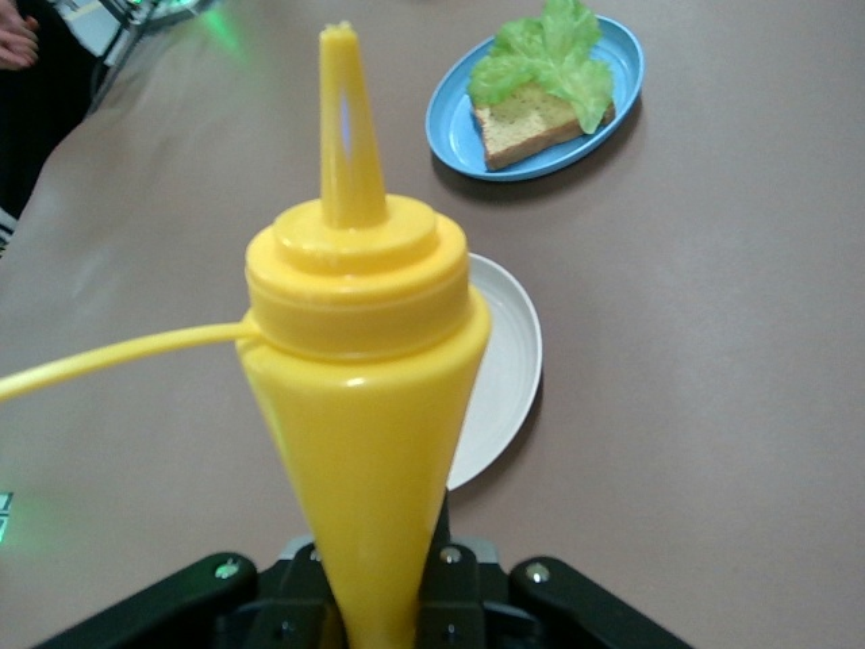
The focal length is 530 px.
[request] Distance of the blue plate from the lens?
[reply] Depth: 20.0 inches.
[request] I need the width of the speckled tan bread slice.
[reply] Maybe 3.1 inches.
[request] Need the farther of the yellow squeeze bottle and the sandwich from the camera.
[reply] The sandwich is the more distant one.
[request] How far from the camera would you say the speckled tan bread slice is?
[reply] Its depth is about 18.0 inches.
